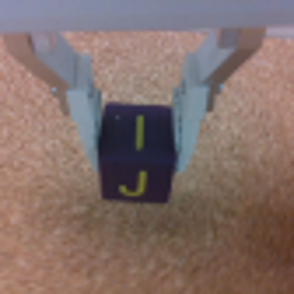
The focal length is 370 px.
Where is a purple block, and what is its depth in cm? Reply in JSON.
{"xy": [138, 155], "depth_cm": 17.5}
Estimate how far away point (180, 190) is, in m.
0.244
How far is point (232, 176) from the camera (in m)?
0.250
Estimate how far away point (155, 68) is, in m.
0.317
